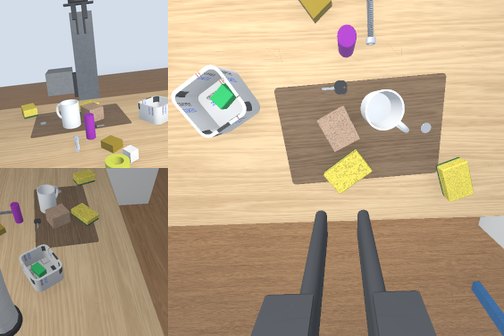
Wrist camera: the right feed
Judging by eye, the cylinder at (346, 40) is 11.6 inches from the camera.
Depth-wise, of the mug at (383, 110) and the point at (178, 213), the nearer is the mug at (383, 110).
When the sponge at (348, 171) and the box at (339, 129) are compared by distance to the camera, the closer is the box.
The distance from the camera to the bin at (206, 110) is 16.4 inches.
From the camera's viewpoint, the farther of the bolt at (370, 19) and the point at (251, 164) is the point at (251, 164).
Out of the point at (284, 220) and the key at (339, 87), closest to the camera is the key at (339, 87).
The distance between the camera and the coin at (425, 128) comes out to 16.1 inches.
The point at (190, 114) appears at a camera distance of 14.7 inches.
